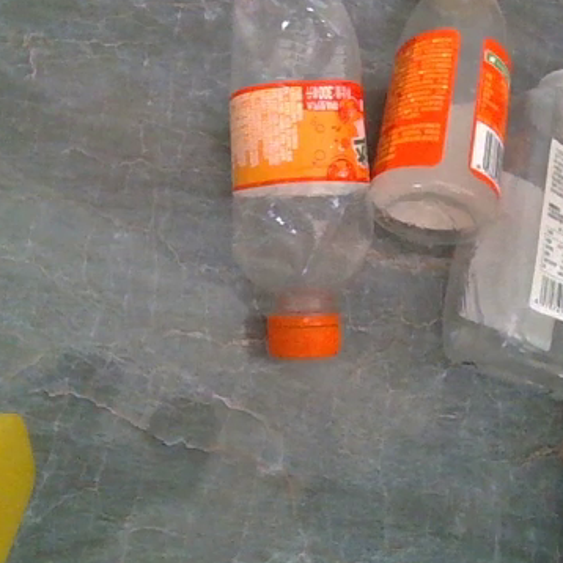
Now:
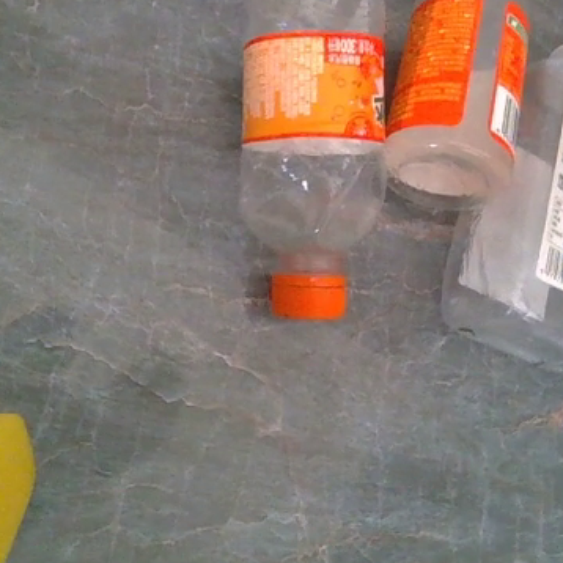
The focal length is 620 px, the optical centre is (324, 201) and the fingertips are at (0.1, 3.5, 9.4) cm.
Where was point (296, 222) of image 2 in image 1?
[286, 264]
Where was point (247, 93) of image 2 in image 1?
[234, 143]
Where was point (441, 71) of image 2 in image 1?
[420, 112]
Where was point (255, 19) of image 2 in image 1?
[237, 72]
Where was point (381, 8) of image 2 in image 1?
[356, 54]
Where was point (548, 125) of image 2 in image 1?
[535, 155]
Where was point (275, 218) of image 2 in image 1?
[267, 261]
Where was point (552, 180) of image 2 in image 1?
[542, 209]
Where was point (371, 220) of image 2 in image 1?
[362, 259]
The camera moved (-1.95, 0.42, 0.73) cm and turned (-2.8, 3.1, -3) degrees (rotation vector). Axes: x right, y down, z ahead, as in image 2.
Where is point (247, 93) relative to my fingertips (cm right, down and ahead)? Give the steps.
Match in image 1: (234, 143)
Lens distortion: small
Corrected for the turn = (234, 143) rotated by (2.8, -3.1, 3) degrees = (203, 106)
Disparity in x = 203 - 247 = -44 px
Pixels from centre = 203 - 324 = -121 px
Depth = (focal length * move right - pixels from centre * move ahead) / disparity = (620 * (-1.95) - (-121) * 0.73) / (-44) = (-1209 - (-88.33)) / (-44) = -1120.67 / (-44) = 25.5 cm
Right of the camera = (x - centre x) * depth / focal length = (247 - 324) * 25.5 / 620 = -3.2 cm
Down from the camera = (y - centre y) * depth / focal length = (93 - 201) * 25.5 / 620 = -4.4 cm
Offset = (right, down, depth) - fingertips = (-3.2, -4.4, 25.5) - (0.1, 3.5, 9.4) = (-3.3, -7.9, 16.1) cm
Would closing now pinch that exact spot? no
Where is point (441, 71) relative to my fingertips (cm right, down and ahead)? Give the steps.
Match in image 1: (420, 112)
Lens distortion: small
Corrected for the turn = (420, 112) rotated by (2.8, -3.1, 3) degrees = (392, 86)
Disparity in x = 392 - 441 = -49 px
Pixels from centre = 392 - 324 = 68 px
Depth = (focal length * move right - pixels from centre * move ahead) / disparity = (620 * (-1.95) - 68 * 0.73) / (-49) = (-1209 - 49.64) / (-49) = -1258.64 / (-49) = 25.7 cm
Right of the camera = (x - centre x) * depth / focal length = (441 - 324) * 25.7 / 620 = 4.8 cm
Down from the camera = (y - centre y) * depth / focal length = (71 - 201) * 25.7 / 620 = -5.4 cm
Offset = (right, down, depth) - fingertips = (4.8, -5.4, 25.7) - (0.1, 3.5, 9.4) = (4.7, -8.9, 16.3) cm
Would closing now pinch that exact spot? no
